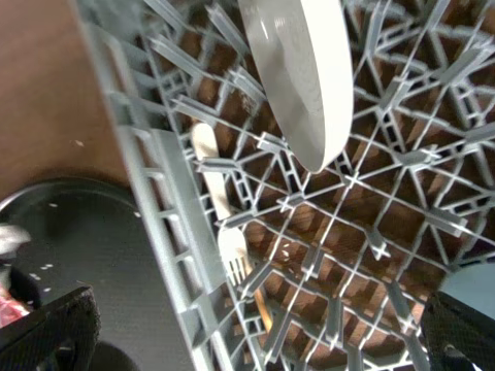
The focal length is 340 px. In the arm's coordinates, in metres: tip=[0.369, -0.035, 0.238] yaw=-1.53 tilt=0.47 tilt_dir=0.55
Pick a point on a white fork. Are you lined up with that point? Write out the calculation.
White fork: pixel (232, 243)
Spot straight below the gripper: (316, 216)
Offset right in the picture ≈ -0.081 m
Offset up in the picture ≈ -0.029 m
Picture right, in the arm's axes = (cos(yaw), sin(yaw)) = (cos(-1.53), sin(-1.53)) = (0.041, -0.999)
Picture up, in the arm's axes = (-sin(yaw), cos(yaw)) = (0.999, 0.041)
Move = offset right · picture right + offset up · picture up = -0.081 · (0.041, -0.999) + (-0.029) · (0.999, 0.041) = (-0.032, 0.080) m
Target = tip + move = (0.369, -0.035) + (-0.032, 0.080) = (0.337, 0.045) m
Length of the move = √((-0.032)² + 0.080²) = 0.086 m
Lined up (within 0.02 m)? 0.086 ≥ 0.02, so no
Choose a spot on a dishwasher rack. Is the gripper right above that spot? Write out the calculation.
Dishwasher rack: pixel (154, 73)
Spot straight below the gripper: (316, 216)
Offset right in the picture ≈ -0.171 m
Offset up in the picture ≈ 0.148 m
Picture right, in the arm's axes = (cos(yaw), sin(yaw)) = (cos(-1.53), sin(-1.53)) = (0.041, -0.999)
Picture up, in the arm's axes = (-sin(yaw), cos(yaw)) = (0.999, 0.041)
Move = offset right · picture right + offset up · picture up = -0.171 · (0.041, -0.999) + 0.148 · (0.999, 0.041) = (0.141, 0.177) m
Target = tip + move = (0.369, -0.035) + (0.141, 0.177) = (0.510, 0.142) m
Length of the move = √(0.141² + 0.177²) = 0.226 m
Lined up (within 0.02 m)? 0.226 ≥ 0.02, so no
